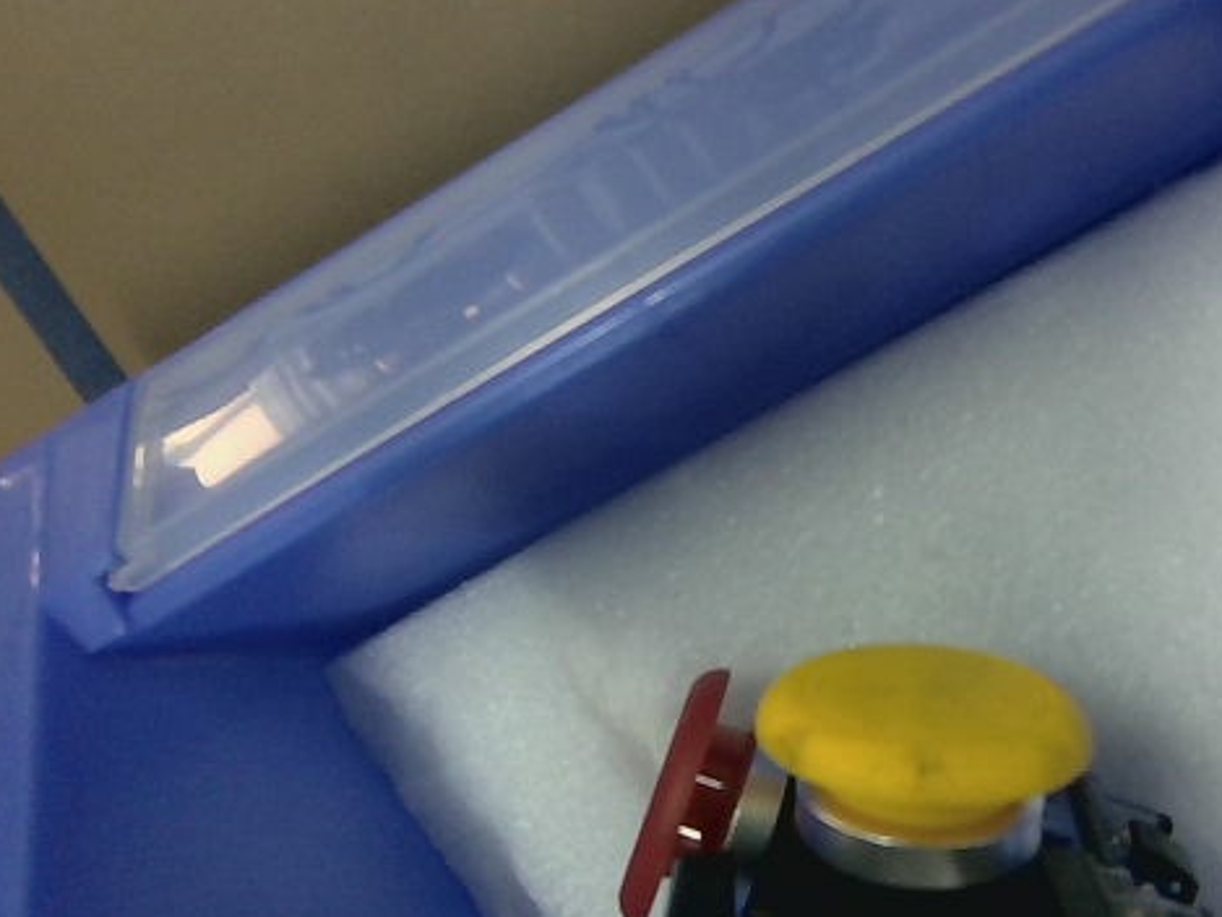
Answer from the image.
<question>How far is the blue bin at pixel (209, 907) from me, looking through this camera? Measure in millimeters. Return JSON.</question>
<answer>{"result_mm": 154}</answer>
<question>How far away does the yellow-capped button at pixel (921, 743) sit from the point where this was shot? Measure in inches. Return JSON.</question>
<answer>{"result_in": 5.7}</answer>
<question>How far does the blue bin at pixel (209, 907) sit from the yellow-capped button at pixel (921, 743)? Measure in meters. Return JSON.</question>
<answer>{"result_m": 0.093}</answer>
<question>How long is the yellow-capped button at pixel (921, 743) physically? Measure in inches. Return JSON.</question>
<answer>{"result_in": 1.6}</answer>
